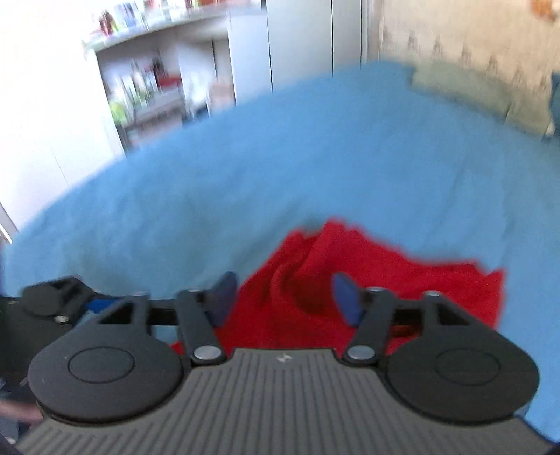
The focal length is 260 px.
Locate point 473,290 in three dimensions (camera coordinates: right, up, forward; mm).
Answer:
(201, -74, 216)

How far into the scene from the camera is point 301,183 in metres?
0.390

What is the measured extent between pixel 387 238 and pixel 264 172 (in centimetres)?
22.1

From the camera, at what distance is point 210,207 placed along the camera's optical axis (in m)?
0.354

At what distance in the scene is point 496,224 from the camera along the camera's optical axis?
30.1 cm

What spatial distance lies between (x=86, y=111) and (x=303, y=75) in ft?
3.346

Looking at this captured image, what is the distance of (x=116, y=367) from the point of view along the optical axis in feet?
0.147

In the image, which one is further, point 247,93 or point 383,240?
point 247,93

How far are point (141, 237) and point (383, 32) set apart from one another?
158.3cm

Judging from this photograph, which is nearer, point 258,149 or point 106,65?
point 258,149

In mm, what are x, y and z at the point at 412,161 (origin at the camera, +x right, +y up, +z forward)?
(238, 110, 434)

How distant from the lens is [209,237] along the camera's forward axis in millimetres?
311

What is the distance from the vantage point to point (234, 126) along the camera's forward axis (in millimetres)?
547

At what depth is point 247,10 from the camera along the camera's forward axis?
0.652m

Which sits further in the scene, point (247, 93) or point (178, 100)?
point (178, 100)

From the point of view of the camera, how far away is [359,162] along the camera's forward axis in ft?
1.419

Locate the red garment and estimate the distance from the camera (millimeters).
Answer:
(390, 265), 261 millimeters

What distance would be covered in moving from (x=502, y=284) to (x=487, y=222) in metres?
0.131
